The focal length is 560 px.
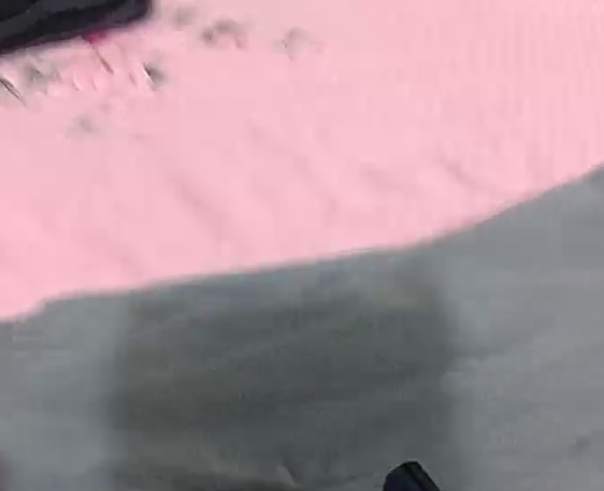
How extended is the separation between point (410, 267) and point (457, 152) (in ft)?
0.244

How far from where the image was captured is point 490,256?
0.191 meters

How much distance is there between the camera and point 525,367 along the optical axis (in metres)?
0.165

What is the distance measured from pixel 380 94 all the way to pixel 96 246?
5.92 inches

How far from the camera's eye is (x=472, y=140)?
24.1 centimetres

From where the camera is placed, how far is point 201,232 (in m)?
0.211

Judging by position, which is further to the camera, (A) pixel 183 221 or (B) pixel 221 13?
(B) pixel 221 13

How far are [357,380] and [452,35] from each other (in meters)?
0.216

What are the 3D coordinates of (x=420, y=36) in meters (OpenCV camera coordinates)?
(0.071, -0.116, 0.291)

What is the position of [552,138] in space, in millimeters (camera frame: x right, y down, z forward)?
(122, -52, 243)

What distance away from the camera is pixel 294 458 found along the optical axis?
145 millimetres

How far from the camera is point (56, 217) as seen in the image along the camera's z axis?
0.218 meters

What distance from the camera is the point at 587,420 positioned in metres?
0.154

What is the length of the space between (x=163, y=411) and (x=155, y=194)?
0.106 metres

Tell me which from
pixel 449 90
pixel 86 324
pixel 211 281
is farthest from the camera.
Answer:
pixel 449 90

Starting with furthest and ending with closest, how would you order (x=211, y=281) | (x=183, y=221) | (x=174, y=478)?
(x=183, y=221) > (x=211, y=281) > (x=174, y=478)

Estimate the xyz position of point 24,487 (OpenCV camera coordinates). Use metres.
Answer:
(-0.071, 0.064, 0.122)

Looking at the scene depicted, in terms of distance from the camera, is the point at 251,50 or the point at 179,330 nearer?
the point at 179,330

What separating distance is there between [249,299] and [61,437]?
74 millimetres

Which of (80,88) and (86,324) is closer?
(86,324)

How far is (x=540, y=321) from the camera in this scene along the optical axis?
17.4 cm

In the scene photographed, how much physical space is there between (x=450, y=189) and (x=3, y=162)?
206 mm

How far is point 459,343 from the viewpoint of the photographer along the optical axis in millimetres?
170
